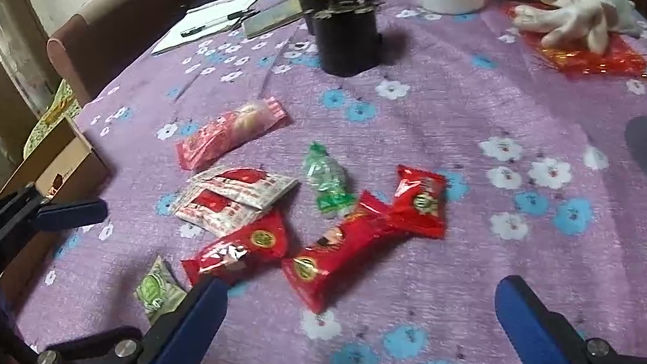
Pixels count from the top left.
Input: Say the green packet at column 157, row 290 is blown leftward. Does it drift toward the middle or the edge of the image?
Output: the edge
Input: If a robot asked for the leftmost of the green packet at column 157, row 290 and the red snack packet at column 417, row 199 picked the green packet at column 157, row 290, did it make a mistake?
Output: no
